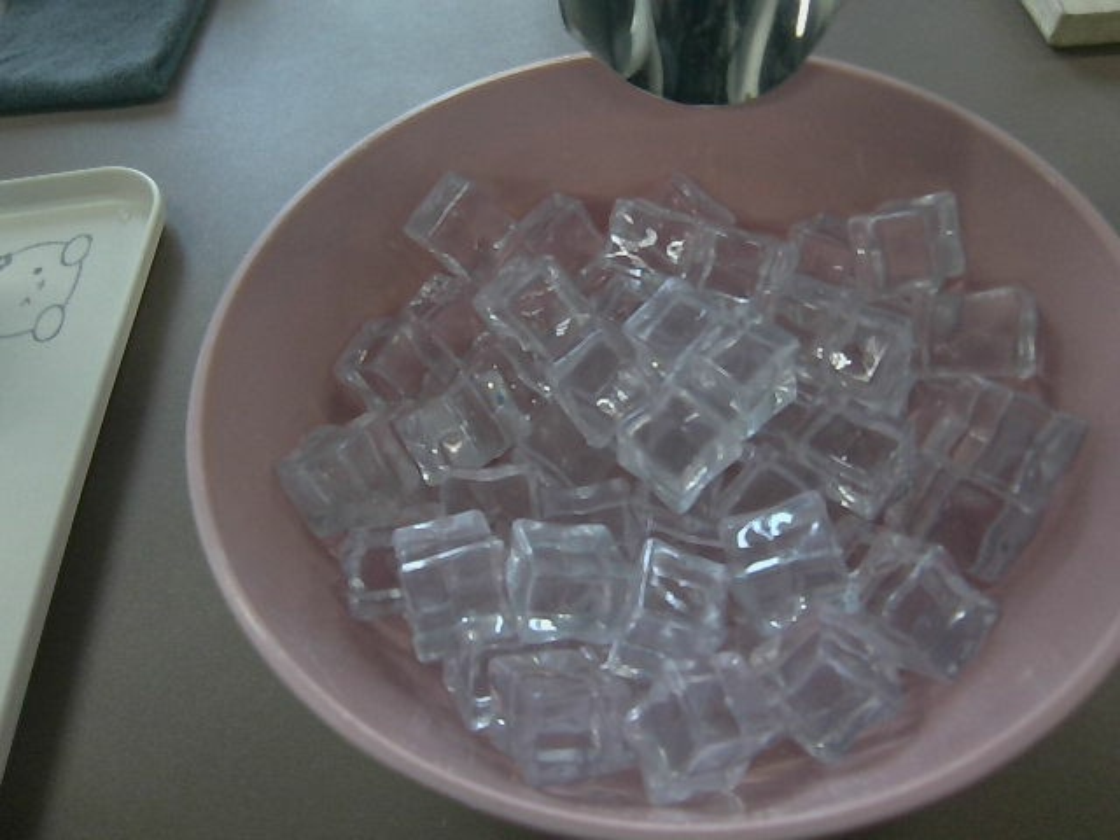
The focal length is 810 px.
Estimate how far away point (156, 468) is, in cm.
28.7
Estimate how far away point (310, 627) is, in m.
0.170
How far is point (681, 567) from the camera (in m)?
0.182
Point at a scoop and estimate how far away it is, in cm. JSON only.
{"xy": [686, 51], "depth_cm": 19.7}
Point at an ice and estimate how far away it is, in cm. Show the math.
Pixel: (678, 611)
Edge pixels: (659, 668), (695, 555)
Apparent size = √((695 - 659)² + (668 - 555)²) = 119 px
Physical size ≈ 2.7 cm
Distance from the camera = focal length × physical size / apparent size = 810 × 2.7 / 119 = 18.4 cm
